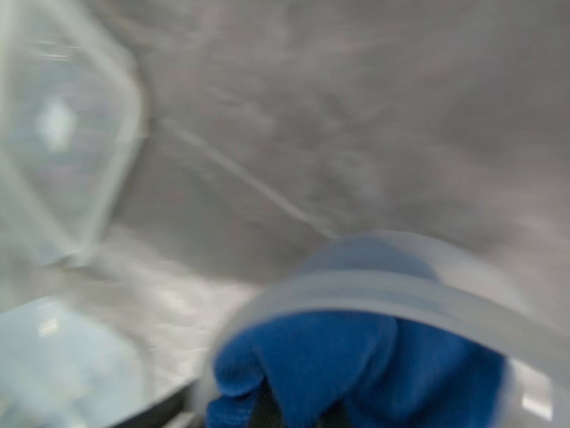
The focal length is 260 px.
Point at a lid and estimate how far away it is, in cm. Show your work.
Location: (58, 133)
Edge pixels: (39, 263), (79, 2)
Size in the image = √((79 − 39)² + (263 − 2)²) = 264 px
Actual size ≈ 25.1 cm
Distance = focal length × actual size ÷ size in the image = 260 × 25.1 ÷ 264 = 24.7 cm
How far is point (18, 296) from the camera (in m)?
0.322
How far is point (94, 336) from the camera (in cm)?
27.1
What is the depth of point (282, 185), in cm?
15.9
